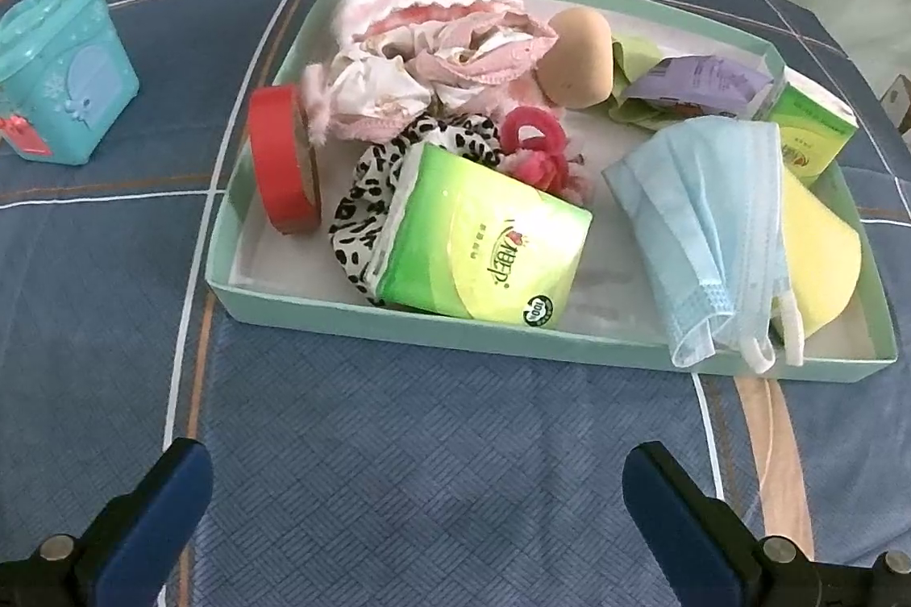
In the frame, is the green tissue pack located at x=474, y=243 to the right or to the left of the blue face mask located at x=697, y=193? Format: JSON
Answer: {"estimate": "left"}
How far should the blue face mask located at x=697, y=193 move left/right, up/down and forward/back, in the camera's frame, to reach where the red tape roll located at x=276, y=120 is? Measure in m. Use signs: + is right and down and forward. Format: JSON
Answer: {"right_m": -0.146, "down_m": -0.022, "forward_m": 0.002}
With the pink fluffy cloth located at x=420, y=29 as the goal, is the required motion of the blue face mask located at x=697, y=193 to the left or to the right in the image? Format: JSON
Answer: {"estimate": "left"}
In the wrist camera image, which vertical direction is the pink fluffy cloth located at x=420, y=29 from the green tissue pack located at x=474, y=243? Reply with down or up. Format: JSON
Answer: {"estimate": "up"}
